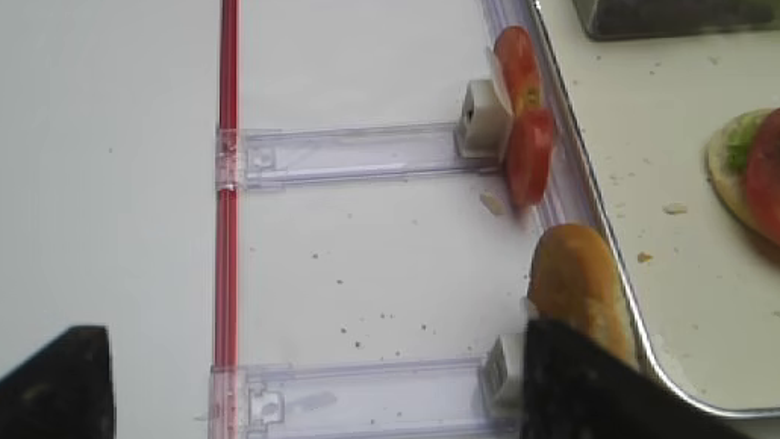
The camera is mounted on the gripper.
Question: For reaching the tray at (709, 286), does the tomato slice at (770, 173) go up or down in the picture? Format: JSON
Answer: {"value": "down"}

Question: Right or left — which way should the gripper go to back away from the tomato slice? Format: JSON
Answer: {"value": "left"}

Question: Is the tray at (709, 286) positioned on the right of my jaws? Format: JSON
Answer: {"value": true}

